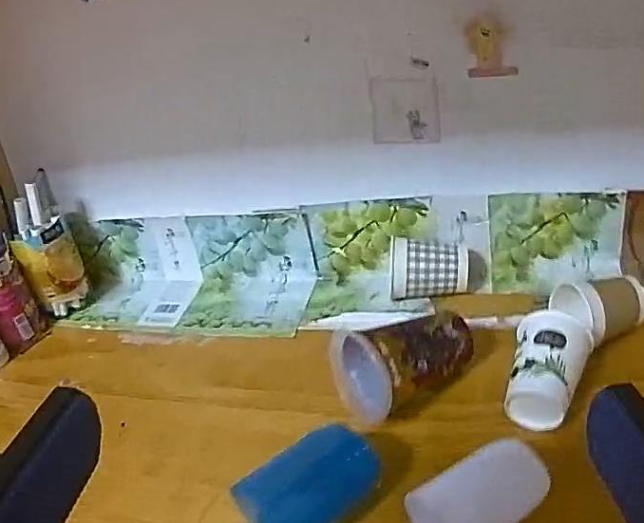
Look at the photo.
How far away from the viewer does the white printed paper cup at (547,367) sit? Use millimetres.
449 millimetres.
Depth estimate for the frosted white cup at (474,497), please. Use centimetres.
36.7 centimetres, roughly.
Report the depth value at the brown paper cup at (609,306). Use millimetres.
Depth: 499 millimetres.
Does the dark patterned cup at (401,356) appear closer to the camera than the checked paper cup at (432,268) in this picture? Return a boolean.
true
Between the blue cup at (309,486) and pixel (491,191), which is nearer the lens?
That's the blue cup at (309,486).
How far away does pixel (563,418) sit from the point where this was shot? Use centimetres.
Its depth is about 44.3 centimetres.
